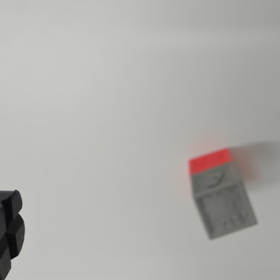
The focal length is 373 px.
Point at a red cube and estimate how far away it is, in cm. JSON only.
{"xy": [211, 163], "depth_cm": 45.6}
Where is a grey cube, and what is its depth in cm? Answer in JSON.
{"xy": [226, 207], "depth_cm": 38.8}
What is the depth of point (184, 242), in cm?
51.3
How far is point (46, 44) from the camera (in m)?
0.455
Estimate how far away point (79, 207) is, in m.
0.501
